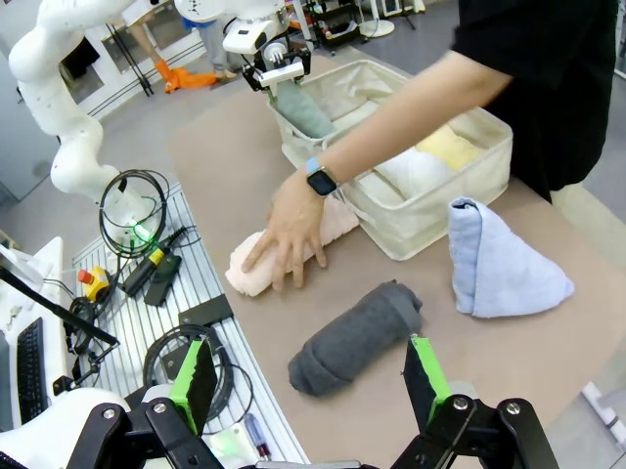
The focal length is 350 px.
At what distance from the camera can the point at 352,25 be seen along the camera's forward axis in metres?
2.831

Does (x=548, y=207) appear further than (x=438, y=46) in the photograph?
No

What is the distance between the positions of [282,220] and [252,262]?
87 millimetres

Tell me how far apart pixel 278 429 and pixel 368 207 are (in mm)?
442

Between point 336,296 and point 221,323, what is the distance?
0.328 metres

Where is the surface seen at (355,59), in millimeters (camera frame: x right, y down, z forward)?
(362, -1567, 2750)

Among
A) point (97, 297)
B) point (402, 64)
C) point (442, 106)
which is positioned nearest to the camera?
point (442, 106)

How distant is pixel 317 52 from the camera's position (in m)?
2.977

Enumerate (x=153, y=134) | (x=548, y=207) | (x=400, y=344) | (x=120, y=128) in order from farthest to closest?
(x=120, y=128) → (x=153, y=134) → (x=548, y=207) → (x=400, y=344)

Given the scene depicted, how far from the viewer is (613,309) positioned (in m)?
0.421

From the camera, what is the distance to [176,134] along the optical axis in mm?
1042

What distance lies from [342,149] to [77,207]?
3120 mm

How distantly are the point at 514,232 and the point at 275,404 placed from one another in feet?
1.805

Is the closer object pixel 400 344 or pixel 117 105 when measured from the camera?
pixel 400 344

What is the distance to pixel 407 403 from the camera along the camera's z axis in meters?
0.456

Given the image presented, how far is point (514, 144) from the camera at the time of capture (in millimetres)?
584

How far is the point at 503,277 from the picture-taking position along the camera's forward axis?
0.428 meters

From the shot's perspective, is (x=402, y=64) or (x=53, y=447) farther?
(x=402, y=64)

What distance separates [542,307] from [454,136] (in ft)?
1.166

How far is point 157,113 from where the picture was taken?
3.147m

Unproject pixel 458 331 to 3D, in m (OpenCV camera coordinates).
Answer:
(0.218, 0.136, 0.492)

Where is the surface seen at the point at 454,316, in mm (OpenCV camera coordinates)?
(216, 114, 506)

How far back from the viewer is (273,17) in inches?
21.48
